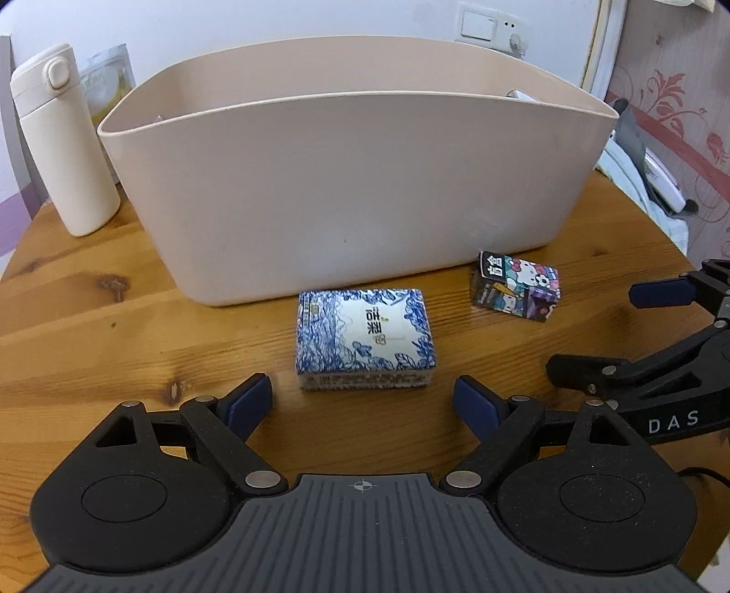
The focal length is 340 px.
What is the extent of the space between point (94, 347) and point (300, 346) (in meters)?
0.145

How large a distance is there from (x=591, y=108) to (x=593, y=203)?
15.4 cm

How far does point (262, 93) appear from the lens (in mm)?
251

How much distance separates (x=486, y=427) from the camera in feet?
0.357

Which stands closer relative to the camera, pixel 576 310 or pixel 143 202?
pixel 143 202

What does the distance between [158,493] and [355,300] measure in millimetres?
129

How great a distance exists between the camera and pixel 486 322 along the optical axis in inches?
7.51

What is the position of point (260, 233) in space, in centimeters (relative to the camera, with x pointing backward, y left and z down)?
(-14.3, 4.5, -2.9)

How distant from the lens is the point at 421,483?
60mm

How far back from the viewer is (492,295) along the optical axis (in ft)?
0.617

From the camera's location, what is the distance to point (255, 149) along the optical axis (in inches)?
4.26

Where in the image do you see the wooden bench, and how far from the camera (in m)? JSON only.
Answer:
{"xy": [114, 329], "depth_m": 0.177}

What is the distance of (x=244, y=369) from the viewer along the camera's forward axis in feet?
0.545

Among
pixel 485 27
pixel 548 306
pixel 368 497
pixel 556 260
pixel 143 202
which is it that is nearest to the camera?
pixel 368 497

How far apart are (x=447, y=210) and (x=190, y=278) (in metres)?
0.134

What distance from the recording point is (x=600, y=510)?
0.140ft

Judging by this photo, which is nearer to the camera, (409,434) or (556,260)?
(409,434)

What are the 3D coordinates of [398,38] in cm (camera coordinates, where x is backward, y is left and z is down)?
(-24.3, -3.2, -23.8)
